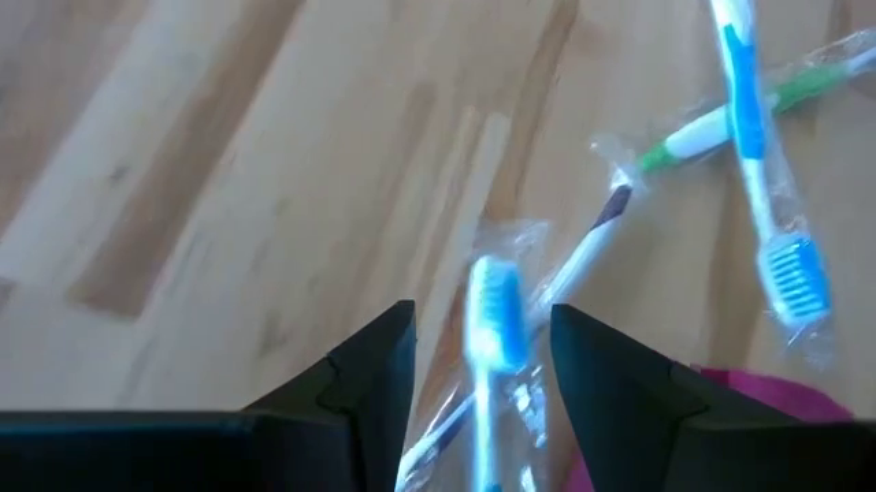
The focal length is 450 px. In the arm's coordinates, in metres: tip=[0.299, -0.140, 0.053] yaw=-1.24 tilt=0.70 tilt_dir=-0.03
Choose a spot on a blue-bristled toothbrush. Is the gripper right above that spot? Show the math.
Blue-bristled toothbrush: pixel (789, 258)
Where the gripper would land: (466, 333)
Error right in the image ≈ 0.109 m
Error up in the image ≈ 0.026 m
Image right, in the arm's axes = (cos(yaw), sin(yaw)) = (cos(-1.24), sin(-1.24)) = (0.325, -0.946)
Image up, in the arm's axes = (-sin(yaw), cos(yaw)) = (0.946, 0.325)
Move = error right × image right + error up × image up = 0.109 × (0.325, -0.946) + 0.026 × (0.946, 0.325) = (0.060, -0.095) m
Target = tip + move = (0.299, -0.140) + (0.060, -0.095) = (0.359, -0.235) m
Length of the move = √(0.060² + (-0.095)²) = 0.112 m
Lined up (within 0.02 m)? 0.112 ≥ 0.02, so no
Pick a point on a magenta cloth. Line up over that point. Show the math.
Magenta cloth: pixel (776, 391)
Where the gripper would land: (466, 333)
Error right in the image ≈ 0.129 m
Error up in the image ≈ -0.017 m
Image right, in the arm's axes = (cos(yaw), sin(yaw)) = (cos(-1.24), sin(-1.24)) = (0.325, -0.946)
Image up, in the arm's axes = (-sin(yaw), cos(yaw)) = (0.946, 0.325)
Move = error right × image right + error up × image up = 0.129 × (0.325, -0.946) + (-0.017) × (0.946, 0.325) = (0.026, -0.128) m
Target = tip + move = (0.299, -0.140) + (0.026, -0.128) = (0.325, -0.268) m
Length of the move = √(0.026² + (-0.128)²) = 0.131 m
Already lined up (within 0.02 m)? 0.131 ≥ 0.02, so no
